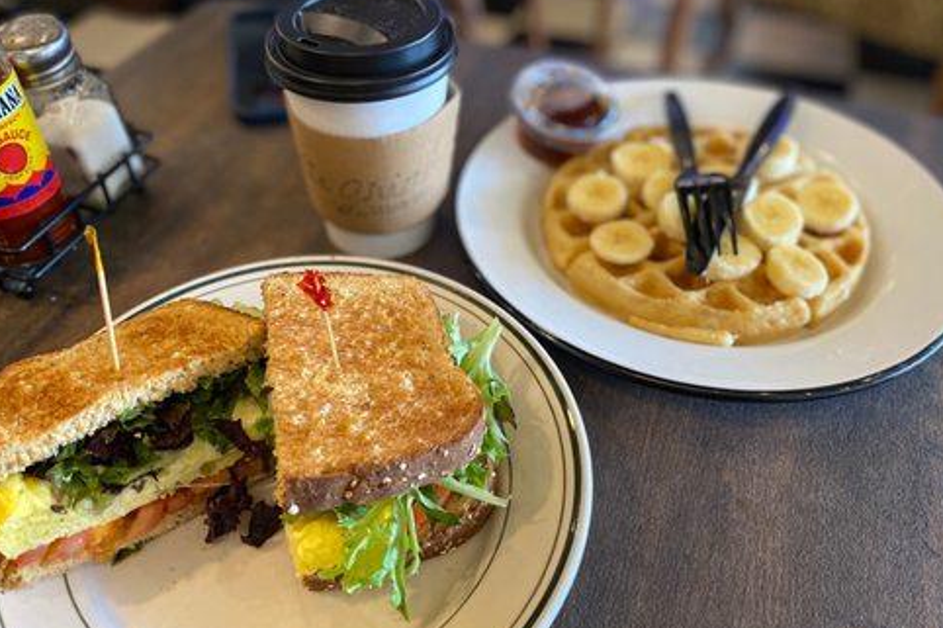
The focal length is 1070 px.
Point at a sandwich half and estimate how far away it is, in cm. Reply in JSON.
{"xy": [378, 429], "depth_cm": 39.3}
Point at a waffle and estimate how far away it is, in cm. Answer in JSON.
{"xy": [668, 272], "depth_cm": 49.7}
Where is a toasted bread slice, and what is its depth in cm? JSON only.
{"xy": [94, 386], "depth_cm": 40.7}
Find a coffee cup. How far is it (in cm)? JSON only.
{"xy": [370, 110], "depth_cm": 44.6}
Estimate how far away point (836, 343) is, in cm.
45.7
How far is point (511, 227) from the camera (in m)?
0.515
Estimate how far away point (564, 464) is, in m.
0.408
